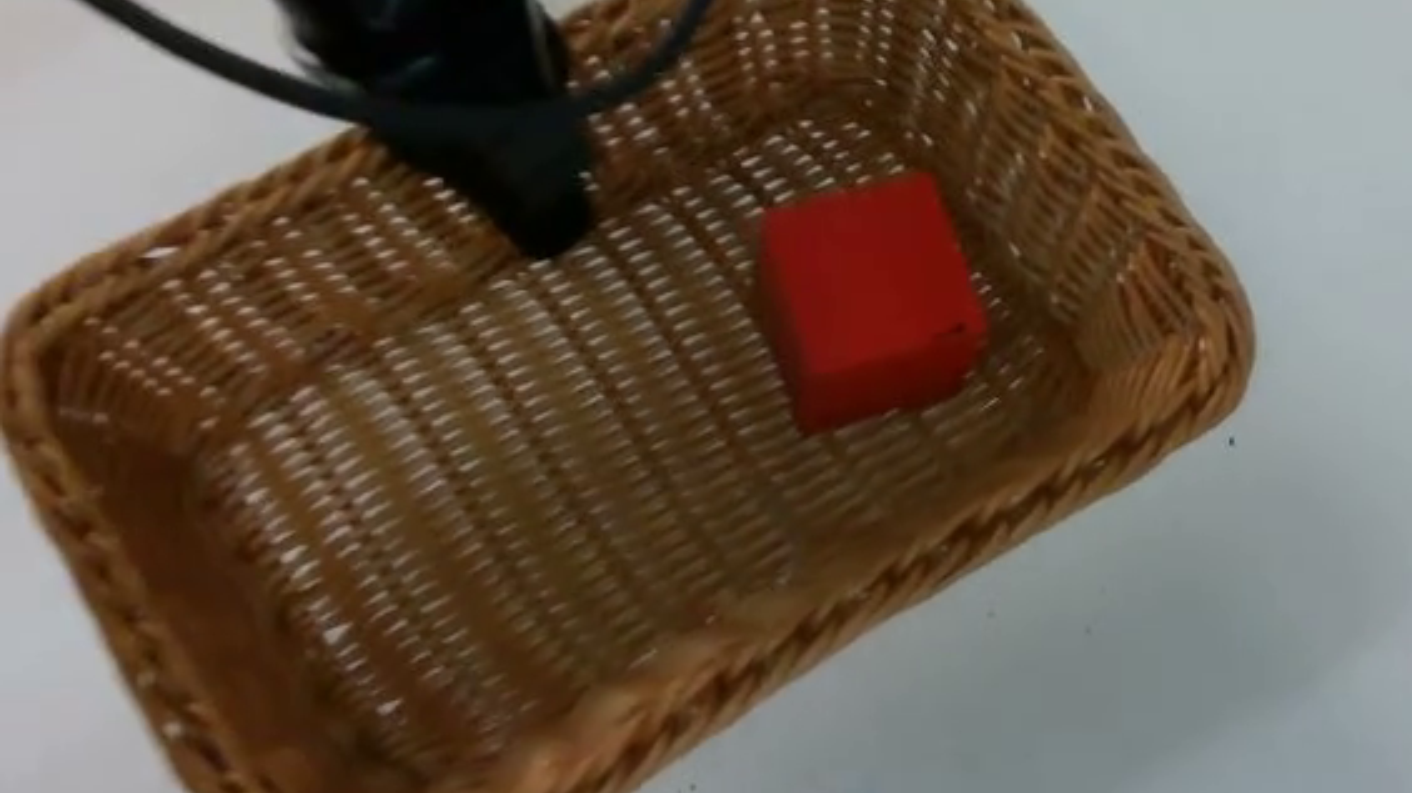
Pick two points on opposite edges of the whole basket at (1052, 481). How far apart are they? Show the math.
Physical size ≈ 31.8 cm
Edge pixels: (120, 674), (1090, 82)
Apparent size = √((1090 - 120)² + (674 - 82)²) = 1136 px
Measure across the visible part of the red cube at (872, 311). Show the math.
Physical size ≈ 7.6 cm
Edge pixels: (835, 192), (904, 409)
Apparent size = √((904 - 835)² + (409 - 192)²) = 228 px
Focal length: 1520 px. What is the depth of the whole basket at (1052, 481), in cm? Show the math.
Distance = focal length × physical size / apparent size = 1520 × 31.8 / 1136 = 42.5 cm
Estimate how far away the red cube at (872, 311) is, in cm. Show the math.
Distance = focal length × physical size / apparent size = 1520 × 7.6 / 228 = 50.7 cm
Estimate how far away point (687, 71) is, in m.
0.51
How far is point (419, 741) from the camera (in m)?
0.47
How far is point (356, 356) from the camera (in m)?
0.52
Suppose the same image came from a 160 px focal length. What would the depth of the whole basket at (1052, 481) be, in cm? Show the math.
Distance = focal length × physical size / apparent size = 160 × 31.8 / 1136 = 4.5 cm
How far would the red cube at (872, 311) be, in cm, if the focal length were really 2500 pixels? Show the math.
Distance = focal length × physical size / apparent size = 2500 × 7.6 / 228 = 83.3 cm
